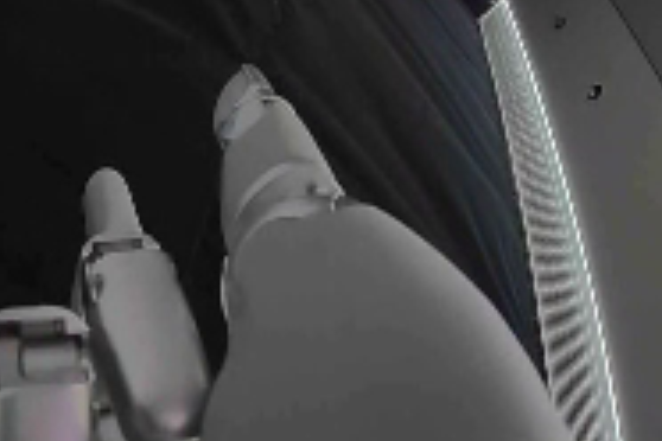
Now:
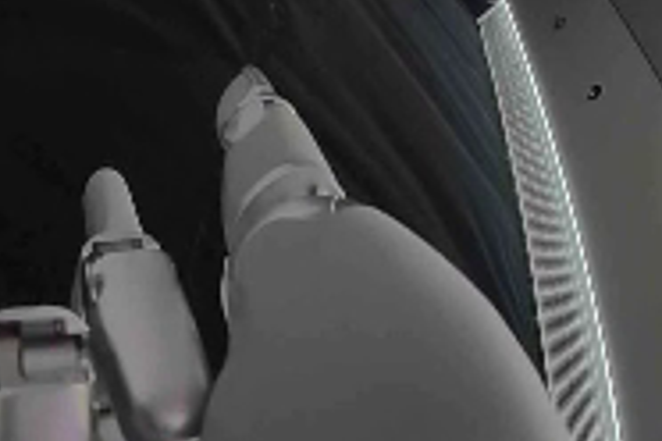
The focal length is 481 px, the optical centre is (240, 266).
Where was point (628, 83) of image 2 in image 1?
[628, 82]
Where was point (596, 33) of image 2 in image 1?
[596, 32]
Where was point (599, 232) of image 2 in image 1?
[599, 231]
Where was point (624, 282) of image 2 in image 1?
[624, 281]
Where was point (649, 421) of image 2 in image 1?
[649, 420]
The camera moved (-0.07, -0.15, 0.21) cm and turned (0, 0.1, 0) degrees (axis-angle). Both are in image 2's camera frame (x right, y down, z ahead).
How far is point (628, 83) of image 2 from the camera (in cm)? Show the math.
In image 1: (628, 82)
Lens distortion: too large to triangulate
Depth ≈ 174.7 cm
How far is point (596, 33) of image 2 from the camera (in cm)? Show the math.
In image 1: (596, 32)
Lens distortion: too large to triangulate
Depth ≈ 203.8 cm
